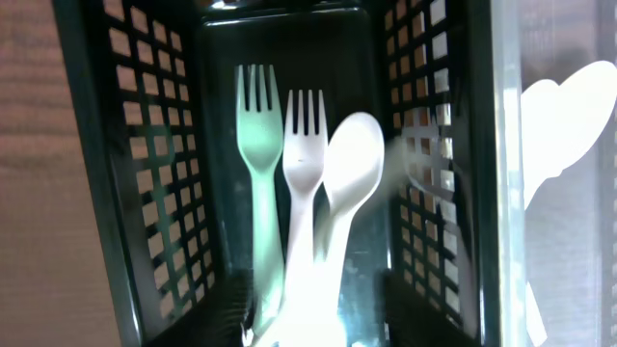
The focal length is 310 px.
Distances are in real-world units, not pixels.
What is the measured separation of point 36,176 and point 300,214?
0.514 ft

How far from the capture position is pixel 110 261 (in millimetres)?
99

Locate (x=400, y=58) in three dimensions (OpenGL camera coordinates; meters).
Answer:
(0.042, 0.055, -0.147)

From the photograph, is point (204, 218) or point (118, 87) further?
point (204, 218)

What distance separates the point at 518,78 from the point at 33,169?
24.2 centimetres

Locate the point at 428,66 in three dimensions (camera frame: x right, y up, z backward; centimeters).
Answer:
(4.7, 4.2, -12.3)

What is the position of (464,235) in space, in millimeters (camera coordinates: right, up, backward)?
(56, -22, -114)

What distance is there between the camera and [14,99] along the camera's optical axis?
0.573ft

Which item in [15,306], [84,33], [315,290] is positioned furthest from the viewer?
[15,306]

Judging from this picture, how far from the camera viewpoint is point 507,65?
0.307 ft

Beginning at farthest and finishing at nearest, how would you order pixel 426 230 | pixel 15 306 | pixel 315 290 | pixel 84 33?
pixel 15 306
pixel 315 290
pixel 426 230
pixel 84 33

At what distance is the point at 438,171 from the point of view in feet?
0.413

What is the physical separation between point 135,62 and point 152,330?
0.315 ft

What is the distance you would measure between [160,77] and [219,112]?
0.042 meters

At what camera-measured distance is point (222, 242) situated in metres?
0.177

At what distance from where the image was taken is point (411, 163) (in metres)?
0.151

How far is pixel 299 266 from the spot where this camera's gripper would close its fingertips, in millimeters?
70

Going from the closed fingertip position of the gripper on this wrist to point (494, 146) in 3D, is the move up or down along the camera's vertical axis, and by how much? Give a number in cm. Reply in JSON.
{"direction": "up", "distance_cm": 4.2}

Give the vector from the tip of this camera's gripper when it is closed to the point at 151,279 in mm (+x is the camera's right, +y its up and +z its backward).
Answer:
(-55, -3, -15)

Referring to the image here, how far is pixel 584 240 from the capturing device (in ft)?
0.652

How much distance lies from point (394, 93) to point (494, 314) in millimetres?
104

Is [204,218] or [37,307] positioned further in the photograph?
[37,307]

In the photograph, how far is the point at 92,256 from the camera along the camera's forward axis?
0.189 meters

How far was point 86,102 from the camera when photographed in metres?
0.092

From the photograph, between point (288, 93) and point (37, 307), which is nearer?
point (288, 93)

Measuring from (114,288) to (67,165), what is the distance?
0.395ft

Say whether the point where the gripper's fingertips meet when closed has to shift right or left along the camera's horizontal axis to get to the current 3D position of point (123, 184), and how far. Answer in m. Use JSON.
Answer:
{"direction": "left", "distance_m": 0.060}
